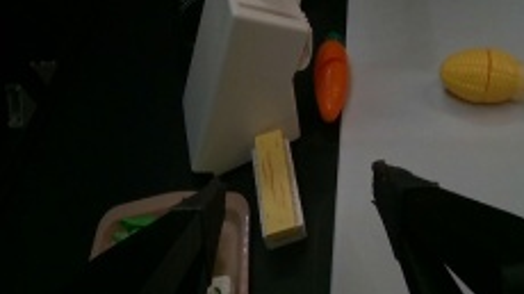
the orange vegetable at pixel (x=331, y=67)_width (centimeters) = 3.1
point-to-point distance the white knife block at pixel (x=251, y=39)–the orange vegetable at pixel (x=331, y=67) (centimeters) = 11.3
